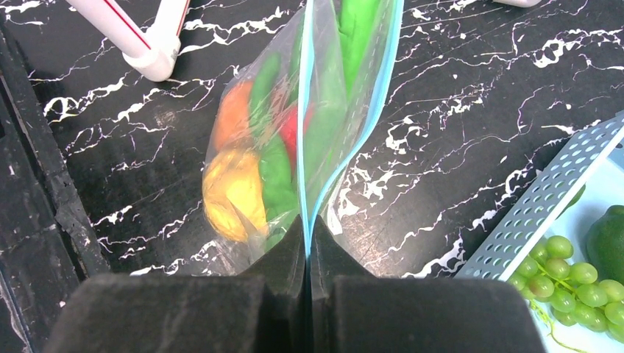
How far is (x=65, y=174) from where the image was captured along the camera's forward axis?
33.1 cm

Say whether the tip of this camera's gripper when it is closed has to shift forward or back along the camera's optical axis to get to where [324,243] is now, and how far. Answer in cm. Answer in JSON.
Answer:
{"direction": "back", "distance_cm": 4.4}

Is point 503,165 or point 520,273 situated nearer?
point 520,273

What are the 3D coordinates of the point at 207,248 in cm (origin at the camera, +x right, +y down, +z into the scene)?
(-10.5, 7.0, 32.0)

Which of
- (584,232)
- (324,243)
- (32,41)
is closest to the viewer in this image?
(324,243)

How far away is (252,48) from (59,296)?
12.65 inches

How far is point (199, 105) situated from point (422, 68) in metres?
0.245

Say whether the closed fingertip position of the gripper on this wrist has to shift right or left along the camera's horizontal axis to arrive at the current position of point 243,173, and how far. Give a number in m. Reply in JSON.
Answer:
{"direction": "left", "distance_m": 0.048}

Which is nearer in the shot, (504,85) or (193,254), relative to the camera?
(193,254)

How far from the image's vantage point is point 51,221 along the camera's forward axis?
0.326 meters

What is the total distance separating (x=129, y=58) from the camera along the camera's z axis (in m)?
0.291

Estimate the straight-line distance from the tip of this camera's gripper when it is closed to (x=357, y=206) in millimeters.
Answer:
184

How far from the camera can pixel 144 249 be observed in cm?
32.0

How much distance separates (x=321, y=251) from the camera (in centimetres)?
9.7

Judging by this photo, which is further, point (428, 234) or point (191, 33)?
point (191, 33)

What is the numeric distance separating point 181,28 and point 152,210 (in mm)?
197

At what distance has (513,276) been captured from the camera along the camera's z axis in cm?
29.3

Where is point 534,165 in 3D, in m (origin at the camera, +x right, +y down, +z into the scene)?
(0.234, -0.015, 0.333)

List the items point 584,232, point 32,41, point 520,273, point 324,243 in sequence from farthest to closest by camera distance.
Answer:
point 32,41
point 584,232
point 520,273
point 324,243

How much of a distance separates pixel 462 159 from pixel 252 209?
23.2 centimetres

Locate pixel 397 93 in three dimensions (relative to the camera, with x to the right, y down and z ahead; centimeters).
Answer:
(9.1, -9.3, 34.2)

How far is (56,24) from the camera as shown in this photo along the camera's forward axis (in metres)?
0.351

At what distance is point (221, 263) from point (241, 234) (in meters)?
0.106

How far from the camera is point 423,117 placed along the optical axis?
1.113 ft

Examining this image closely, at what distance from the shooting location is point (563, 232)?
1.048 feet

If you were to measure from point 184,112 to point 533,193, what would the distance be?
36.1 centimetres

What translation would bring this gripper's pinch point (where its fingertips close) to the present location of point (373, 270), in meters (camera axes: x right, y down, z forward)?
(0.063, 0.072, 0.170)
